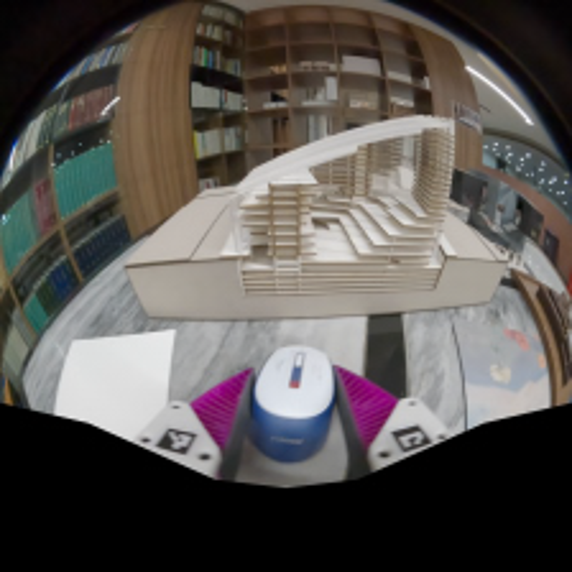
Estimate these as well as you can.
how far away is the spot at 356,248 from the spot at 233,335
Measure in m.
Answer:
roughly 0.164 meters
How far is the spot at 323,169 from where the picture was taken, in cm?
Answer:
About 26.6 centimeters.
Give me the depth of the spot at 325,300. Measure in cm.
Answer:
Depth: 24.5 centimeters.
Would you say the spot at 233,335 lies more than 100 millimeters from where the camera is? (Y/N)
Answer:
Y
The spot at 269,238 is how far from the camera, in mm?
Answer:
Somewhere near 204 millimeters.
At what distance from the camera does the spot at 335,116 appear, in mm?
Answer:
Close to 2121 millimeters.
